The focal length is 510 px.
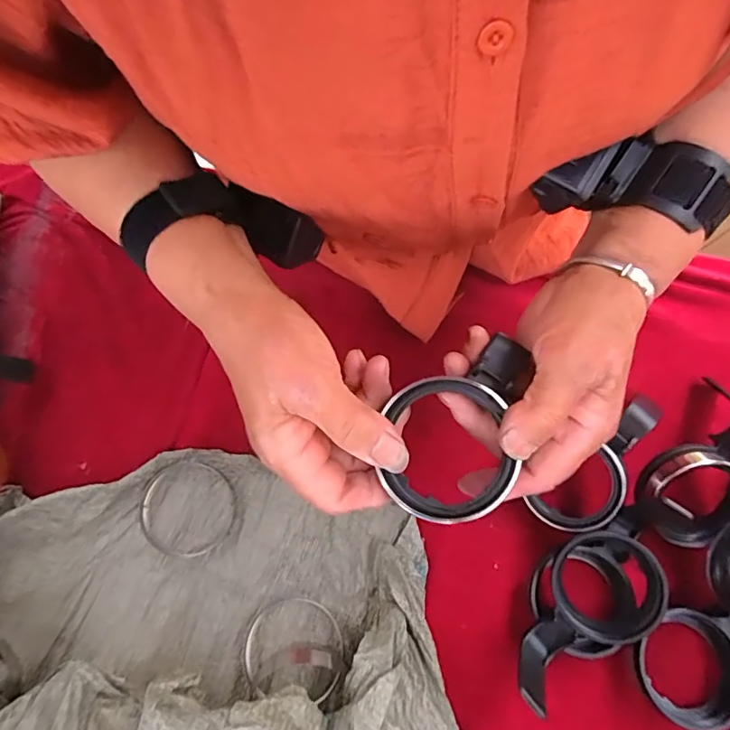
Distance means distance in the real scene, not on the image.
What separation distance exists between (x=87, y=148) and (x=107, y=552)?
0.301 m

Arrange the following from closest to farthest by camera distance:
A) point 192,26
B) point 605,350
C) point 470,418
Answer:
point 192,26 → point 605,350 → point 470,418

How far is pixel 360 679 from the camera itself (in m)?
0.333

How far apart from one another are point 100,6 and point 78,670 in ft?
1.170

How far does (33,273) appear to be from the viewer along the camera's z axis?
0.480 meters

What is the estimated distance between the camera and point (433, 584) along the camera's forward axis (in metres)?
0.383

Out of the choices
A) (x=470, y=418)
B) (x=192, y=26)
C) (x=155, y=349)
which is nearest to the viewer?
(x=192, y=26)

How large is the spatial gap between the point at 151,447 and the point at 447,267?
0.285 metres

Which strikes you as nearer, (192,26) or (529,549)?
(192,26)

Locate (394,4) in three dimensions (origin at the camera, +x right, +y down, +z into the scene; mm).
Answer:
(10, -125, 178)

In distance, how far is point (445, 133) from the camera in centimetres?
22.0

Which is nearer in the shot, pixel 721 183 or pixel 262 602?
pixel 721 183

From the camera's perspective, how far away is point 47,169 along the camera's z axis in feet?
0.916

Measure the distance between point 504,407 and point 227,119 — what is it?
0.591 feet

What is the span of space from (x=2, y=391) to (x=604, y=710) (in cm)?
54.1

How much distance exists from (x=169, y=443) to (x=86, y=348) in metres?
0.118

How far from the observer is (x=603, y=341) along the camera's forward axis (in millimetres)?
233

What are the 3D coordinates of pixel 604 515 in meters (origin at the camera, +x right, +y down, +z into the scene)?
(0.170, 0.106, 0.363)

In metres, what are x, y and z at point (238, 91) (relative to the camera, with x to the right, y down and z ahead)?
(-0.050, -0.109, 0.205)

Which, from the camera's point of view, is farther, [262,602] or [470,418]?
[262,602]

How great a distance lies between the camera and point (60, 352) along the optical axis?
45.4cm

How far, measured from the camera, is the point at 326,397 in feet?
0.760

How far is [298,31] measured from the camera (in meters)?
0.186
